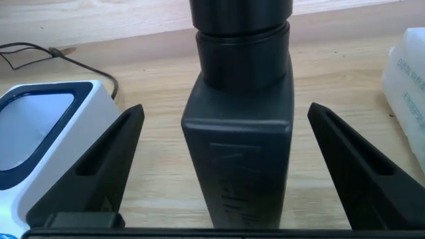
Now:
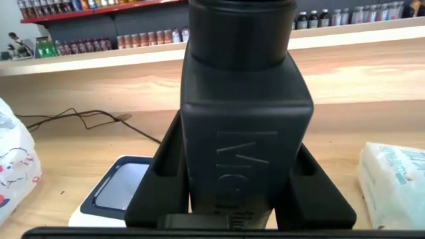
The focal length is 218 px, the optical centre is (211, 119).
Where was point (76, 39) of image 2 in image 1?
out of view
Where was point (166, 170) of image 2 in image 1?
on the gripper
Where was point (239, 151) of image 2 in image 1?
on the gripper
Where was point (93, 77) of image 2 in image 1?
out of view
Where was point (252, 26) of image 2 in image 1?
on the gripper
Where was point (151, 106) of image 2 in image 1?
[101, 34]
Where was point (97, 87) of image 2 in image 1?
[19, 11]
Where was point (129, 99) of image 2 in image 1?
[69, 27]
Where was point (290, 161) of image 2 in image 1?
on the gripper
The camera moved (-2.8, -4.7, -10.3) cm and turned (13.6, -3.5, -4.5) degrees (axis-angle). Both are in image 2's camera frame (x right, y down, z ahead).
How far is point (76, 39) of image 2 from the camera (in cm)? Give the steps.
Same point in image 1: out of view, so can't triangulate
Depth by eye ≈ 203.5 cm
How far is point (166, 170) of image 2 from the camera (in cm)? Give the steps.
Same point in image 1: it moves with the camera, so can't triangulate
Depth by eye ≈ 8.2 cm
